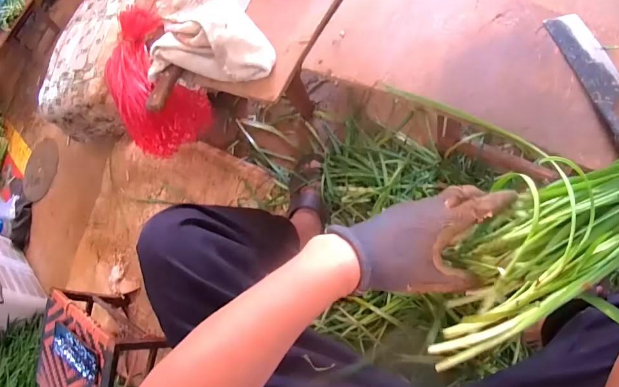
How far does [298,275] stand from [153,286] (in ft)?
0.806

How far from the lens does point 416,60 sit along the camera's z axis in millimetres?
534

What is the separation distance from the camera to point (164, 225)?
0.475 metres

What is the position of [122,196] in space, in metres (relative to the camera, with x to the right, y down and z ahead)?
(-0.586, 0.009, 1.118)

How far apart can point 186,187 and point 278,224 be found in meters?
0.485

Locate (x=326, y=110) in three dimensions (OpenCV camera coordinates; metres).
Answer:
(0.039, -0.216, 1.016)

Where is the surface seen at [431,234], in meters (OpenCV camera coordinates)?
(0.101, 0.034, 0.315)

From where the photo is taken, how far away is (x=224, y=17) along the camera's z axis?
0.600 m

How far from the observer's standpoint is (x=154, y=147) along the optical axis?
80.3 centimetres

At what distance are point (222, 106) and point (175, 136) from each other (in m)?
0.299

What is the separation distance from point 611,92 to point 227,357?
0.578m

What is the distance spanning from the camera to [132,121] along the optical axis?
2.453ft

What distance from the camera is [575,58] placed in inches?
17.92

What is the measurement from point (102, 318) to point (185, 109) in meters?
0.676

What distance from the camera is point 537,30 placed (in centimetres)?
49.0

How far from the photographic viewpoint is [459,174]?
2.758 ft

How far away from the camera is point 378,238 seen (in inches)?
12.37
